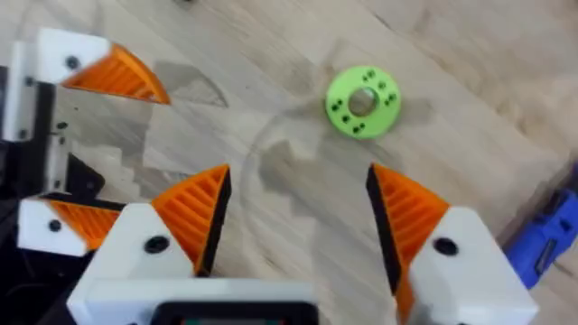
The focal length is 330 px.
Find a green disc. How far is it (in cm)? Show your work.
Pixel: (363, 102)
Edges: (330, 85), (396, 118)
Apparent size = √((396 - 330)² + (118 - 85)²) = 74 px
Physical size ≈ 8.8 cm
Distance from the camera = focal length × physical size / apparent size = 330 × 8.8 / 74 = 39.2 cm
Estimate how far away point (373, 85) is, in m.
0.392
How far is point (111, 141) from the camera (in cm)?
43.6
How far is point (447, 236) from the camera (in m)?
0.115
